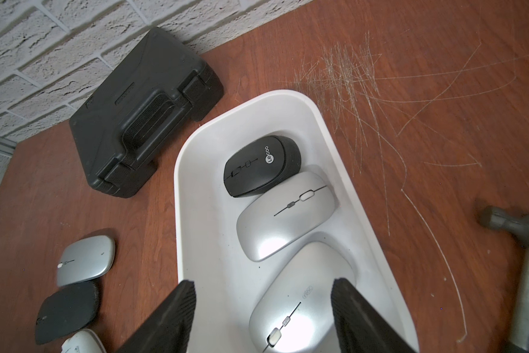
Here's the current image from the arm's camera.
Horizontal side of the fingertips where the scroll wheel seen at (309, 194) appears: right
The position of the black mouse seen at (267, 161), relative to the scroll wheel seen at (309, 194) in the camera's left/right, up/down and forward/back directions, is 4.3 cm to the left, 3.2 cm up and 2.0 cm forward.
